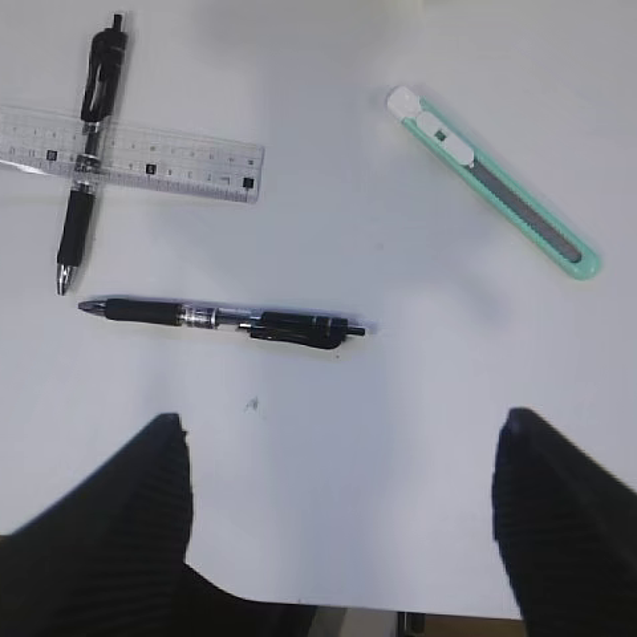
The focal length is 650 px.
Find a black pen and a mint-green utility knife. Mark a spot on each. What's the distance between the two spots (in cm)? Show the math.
Black pen: at (312, 331), depth ≈ 31.7 cm
Mint-green utility knife: at (425, 122), depth ≈ 30.9 cm
Gap across the image ≈ 11.3 cm
Depth gap = 31.7 - 30.9 = 0.8 cm
Distance = √(gap across the image² + depth gap²) = √(11.3² + 0.8²) = 11.3 cm
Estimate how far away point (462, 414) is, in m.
0.317
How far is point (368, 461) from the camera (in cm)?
32.2
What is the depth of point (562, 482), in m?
0.090
